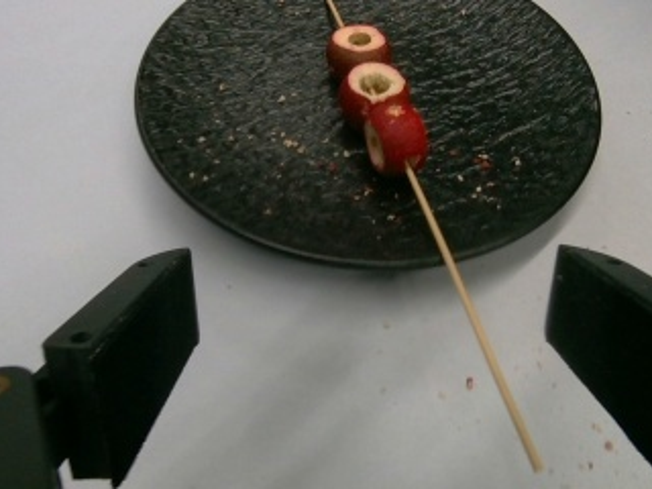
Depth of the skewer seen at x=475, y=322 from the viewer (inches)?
The depth is 6.3 inches.

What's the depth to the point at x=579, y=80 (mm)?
The point at x=579, y=80 sits about 203 millimetres away.

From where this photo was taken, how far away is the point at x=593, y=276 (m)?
Somewhere near 0.083 metres.

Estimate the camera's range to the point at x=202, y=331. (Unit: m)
About 0.161 metres.

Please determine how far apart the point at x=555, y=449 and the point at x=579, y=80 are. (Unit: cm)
16.0 centimetres

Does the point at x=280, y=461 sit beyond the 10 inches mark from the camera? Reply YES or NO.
NO

